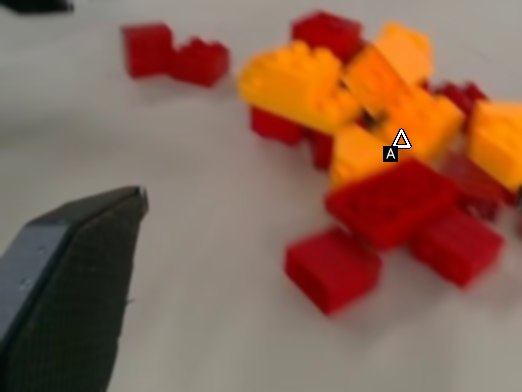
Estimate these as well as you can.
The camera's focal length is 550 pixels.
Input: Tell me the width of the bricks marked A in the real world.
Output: 3.9 cm
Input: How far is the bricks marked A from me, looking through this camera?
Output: 29.5 cm
